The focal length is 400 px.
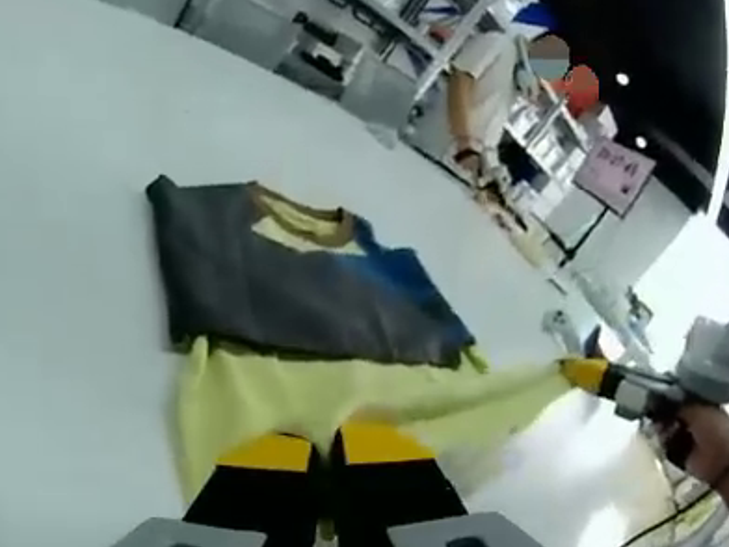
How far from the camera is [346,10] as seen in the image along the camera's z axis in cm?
245.3

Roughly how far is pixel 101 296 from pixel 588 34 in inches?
187.11

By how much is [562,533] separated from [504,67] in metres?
1.622

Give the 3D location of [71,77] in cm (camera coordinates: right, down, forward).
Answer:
(-32.9, -22.3, 31.7)

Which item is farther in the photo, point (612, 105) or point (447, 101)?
point (612, 105)

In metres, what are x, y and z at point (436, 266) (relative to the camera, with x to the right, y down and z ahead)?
(0.106, -0.009, 0.577)

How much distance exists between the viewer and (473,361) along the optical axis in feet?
1.383

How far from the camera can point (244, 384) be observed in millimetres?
208

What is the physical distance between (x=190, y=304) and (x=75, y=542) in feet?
0.485

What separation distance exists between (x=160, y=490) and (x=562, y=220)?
521.1 centimetres

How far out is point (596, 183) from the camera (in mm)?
1945

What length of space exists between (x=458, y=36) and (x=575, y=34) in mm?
2281

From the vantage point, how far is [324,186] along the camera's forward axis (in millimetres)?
532

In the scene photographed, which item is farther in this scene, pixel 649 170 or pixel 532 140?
pixel 532 140

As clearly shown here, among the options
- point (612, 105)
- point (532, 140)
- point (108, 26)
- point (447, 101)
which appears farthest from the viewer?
point (612, 105)

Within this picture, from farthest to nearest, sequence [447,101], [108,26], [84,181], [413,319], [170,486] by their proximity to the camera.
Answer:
1. [447,101]
2. [108,26]
3. [413,319]
4. [84,181]
5. [170,486]

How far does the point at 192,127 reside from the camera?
1.350ft

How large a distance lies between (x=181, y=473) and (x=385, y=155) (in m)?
0.957

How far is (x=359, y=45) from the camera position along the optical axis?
2.372 meters

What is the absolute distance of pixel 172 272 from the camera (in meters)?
0.227

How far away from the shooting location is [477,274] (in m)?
0.695

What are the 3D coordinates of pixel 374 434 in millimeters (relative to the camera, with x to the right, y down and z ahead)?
(4, 43, 100)
